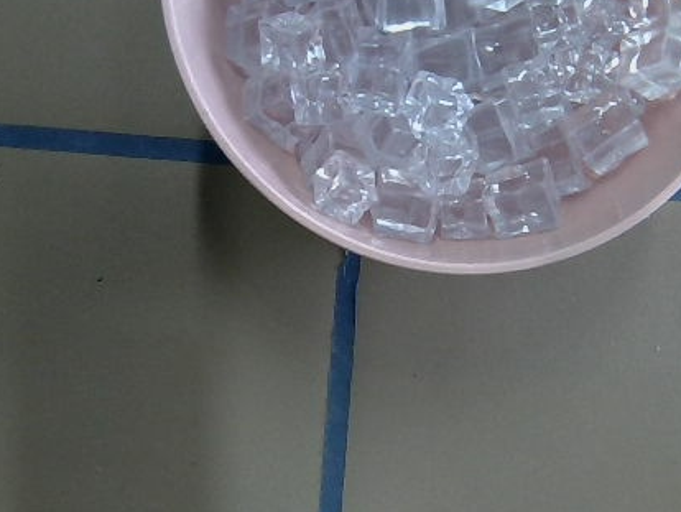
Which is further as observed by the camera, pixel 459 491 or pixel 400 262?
pixel 459 491

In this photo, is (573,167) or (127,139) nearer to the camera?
(573,167)

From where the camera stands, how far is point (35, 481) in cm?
33.8

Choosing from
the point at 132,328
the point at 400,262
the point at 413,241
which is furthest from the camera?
the point at 132,328

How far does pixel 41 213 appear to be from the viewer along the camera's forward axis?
1.120 ft

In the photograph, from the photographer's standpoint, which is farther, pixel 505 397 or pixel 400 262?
pixel 505 397

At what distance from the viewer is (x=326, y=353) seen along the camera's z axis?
34.2 cm

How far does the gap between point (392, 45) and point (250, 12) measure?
53mm

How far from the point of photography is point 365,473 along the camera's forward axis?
34.1 centimetres

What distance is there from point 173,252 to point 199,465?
0.315ft

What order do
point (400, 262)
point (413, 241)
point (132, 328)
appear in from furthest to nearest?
point (132, 328)
point (413, 241)
point (400, 262)

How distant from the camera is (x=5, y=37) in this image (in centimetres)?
34.3

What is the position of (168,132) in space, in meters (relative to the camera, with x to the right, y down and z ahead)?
(-0.076, -0.055, 0.344)

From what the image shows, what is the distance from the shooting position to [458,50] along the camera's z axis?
282 millimetres

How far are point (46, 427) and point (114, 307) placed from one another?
0.061 m

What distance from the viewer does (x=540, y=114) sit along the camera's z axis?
287 mm

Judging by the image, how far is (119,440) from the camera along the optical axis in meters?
0.339

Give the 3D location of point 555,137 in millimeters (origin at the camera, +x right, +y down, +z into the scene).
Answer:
(81, -45, 288)

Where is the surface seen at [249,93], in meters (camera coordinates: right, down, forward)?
(-0.034, -0.061, 0.287)

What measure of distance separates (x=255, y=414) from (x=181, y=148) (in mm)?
123

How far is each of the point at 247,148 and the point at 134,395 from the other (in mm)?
139

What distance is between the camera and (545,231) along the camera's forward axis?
282mm

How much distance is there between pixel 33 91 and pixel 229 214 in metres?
0.101
